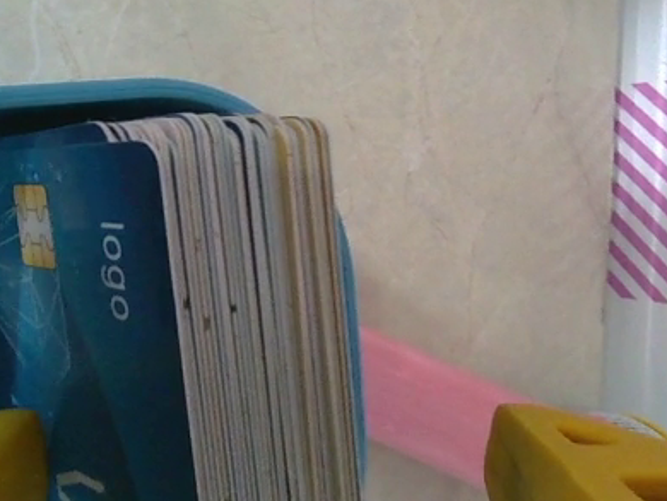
Query: How far into the scene is point (394,165), counting from the camera (cm)? Round it. Tell me briefly.
Result: I'd say 19 cm.
Query: Find the depth of point (168,264). I need it in cm. Round it. Tell me briefly.
Result: Estimated at 7 cm.
Query: distance camera point (253,137)
I need it in cm. Round it. Tell me briefly.
Result: Close to 8 cm.
Query: What's the 3D distance point (373,447) to point (168,264) (cm)? Round it. Tell me briefly.
Result: About 14 cm, straight-line.
Query: So how far away from us is point (373,447) in this picture (cm)? Round it. Tell me briefly.
Result: It's 20 cm away.
Query: Tell me how far into the scene point (59,221) sits, measured from the camera. I need it in cm. Round it. Tell me briefly.
Result: That's 8 cm.
